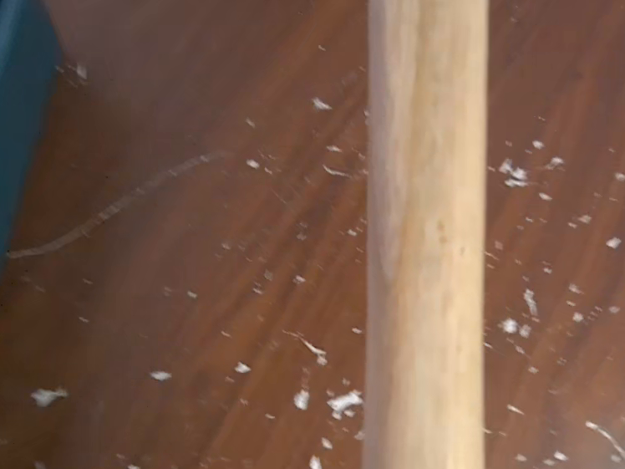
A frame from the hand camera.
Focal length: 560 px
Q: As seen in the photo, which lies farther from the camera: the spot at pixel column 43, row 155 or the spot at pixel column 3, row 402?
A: spot at pixel column 43, row 155
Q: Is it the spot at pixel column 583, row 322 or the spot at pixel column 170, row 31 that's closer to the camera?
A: spot at pixel column 583, row 322
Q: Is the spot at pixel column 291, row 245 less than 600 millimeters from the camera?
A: Yes.
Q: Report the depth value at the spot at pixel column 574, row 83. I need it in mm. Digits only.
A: 368
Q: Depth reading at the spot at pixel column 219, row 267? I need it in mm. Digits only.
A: 324
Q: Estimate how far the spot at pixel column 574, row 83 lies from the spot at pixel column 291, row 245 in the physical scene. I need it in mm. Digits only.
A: 210
